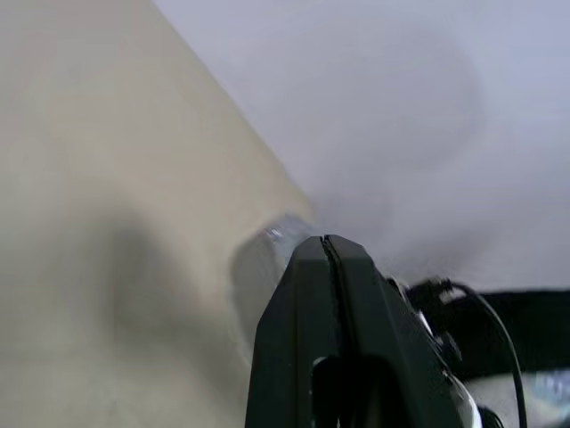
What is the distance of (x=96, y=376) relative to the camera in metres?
0.177

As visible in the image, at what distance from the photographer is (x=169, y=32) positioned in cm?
52.7

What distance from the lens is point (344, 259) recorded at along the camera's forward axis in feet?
0.248

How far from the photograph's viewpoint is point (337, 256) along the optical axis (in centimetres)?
7.8

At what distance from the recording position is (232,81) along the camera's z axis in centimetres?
63.8

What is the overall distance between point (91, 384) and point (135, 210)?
128 mm

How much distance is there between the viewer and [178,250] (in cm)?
29.1

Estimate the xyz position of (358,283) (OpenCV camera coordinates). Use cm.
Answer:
(1.4, 1.3, 6.9)

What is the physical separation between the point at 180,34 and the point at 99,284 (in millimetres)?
493

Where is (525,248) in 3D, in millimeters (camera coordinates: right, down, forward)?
(580, 78, 834)

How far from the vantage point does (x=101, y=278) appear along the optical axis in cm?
20.7

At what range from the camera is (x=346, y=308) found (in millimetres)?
65

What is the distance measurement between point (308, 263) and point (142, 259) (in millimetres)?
203

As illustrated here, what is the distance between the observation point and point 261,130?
716 millimetres

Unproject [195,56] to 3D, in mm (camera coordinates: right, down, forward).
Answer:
(-149, -267, 583)
